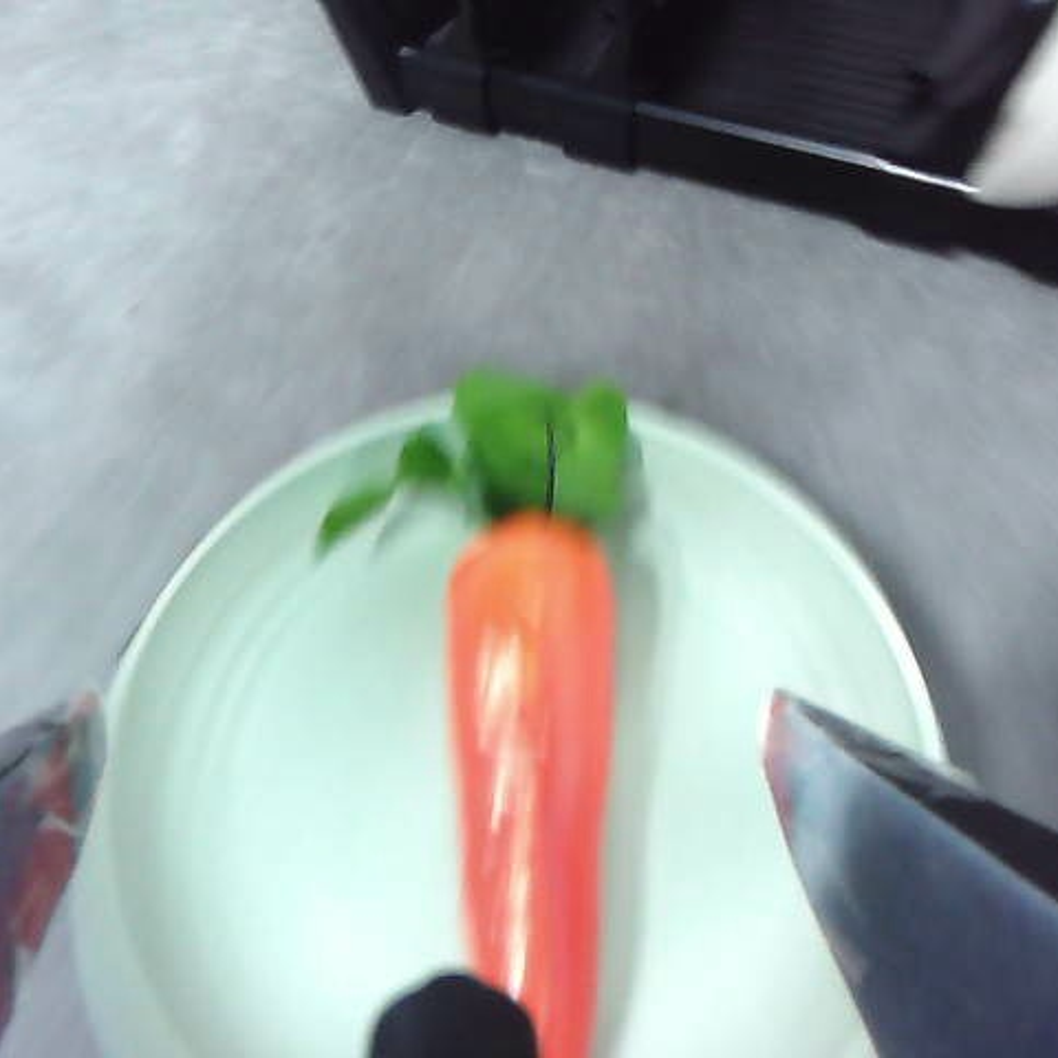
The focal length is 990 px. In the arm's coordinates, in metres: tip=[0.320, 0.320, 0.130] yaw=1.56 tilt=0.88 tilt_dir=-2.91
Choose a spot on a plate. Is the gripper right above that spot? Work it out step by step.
Plate: at (267, 887)
Spot straight below the gripper: (549, 830)
Error right in the image ~ -0.078 m
Error up in the image ~ -0.005 m
Image right, in the arm's axes = (cos(yaw), sin(yaw)) = (cos(1.56), sin(1.56)) = (0.011, 1.000)
Image up, in the arm's axes = (-sin(yaw), cos(yaw)) = (-1.000, 0.011)
Move = error right * image right + error up * image up = -0.078 * (0.011, 1.000) + (-0.005) * (-1.000, 0.011) = (0.004, -0.078) m
Target = tip + move = (0.320, 0.320) + (0.004, -0.078) = (0.324, 0.242) m
Length of the move = sqrt(0.004**2 + (-0.078)**2) = 0.078 m
Lined up (within 0.02 m)? 0.078 >= 0.02, so no
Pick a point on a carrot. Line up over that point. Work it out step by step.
Carrot: at (541, 463)
Spot straight below the gripper: (549, 830)
Error right in the image ~ 0.004 m
Error up in the image ~ 0.080 m
Image right, in the arm's axes = (cos(yaw), sin(yaw)) = (cos(1.56), sin(1.56)) = (0.011, 1.000)
Image up, in the arm's axes = (-sin(yaw), cos(yaw)) = (-1.000, 0.011)
Move = error right * image right + error up * image up = 0.004 * (0.011, 1.000) + 0.080 * (-1.000, 0.011) = (-0.080, 0.005) m
Target = tip + move = (0.320, 0.320) + (-0.080, 0.005) = (0.240, 0.325) m
Length of the move = sqrt((-0.080)**2 + 0.005**2) = 0.080 m
Lined up to begin with (within 0.02 m)? 0.080 >= 0.02, so no
